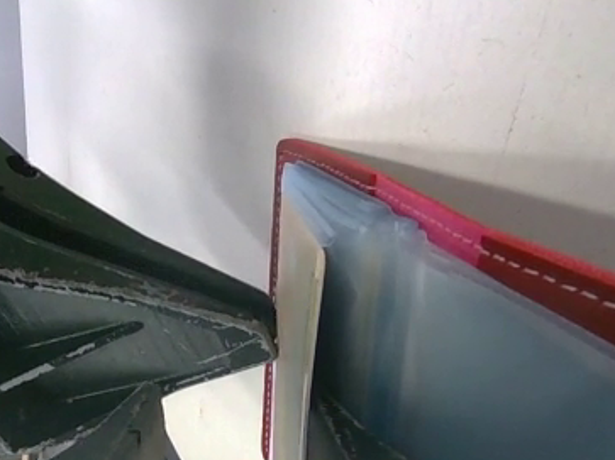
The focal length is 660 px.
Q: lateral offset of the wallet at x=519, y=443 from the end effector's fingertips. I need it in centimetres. 4.7 cm to the right.
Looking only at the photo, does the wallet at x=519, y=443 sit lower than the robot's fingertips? Yes.
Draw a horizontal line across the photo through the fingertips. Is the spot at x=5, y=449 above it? No.
